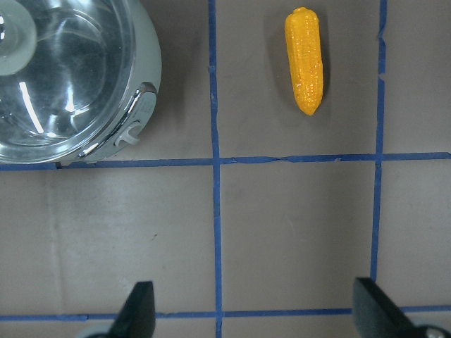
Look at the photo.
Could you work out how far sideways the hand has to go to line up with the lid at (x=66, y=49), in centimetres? From here, 20.6cm to the left.
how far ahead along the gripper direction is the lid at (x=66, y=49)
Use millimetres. The lid at (x=66, y=49): 249mm.
